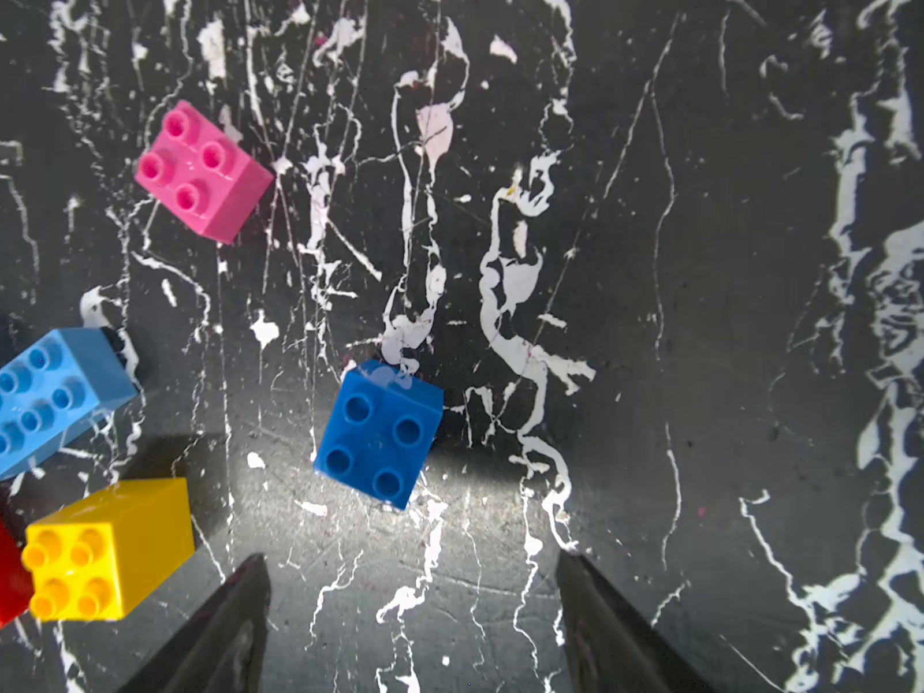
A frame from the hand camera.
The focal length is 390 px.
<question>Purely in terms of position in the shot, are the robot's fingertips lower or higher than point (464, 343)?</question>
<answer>lower</answer>
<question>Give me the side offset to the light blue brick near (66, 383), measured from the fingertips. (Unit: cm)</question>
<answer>13.3 cm to the left</answer>
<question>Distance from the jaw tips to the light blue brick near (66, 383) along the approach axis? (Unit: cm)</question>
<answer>6.1 cm</answer>
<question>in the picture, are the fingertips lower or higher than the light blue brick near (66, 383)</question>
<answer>lower</answer>
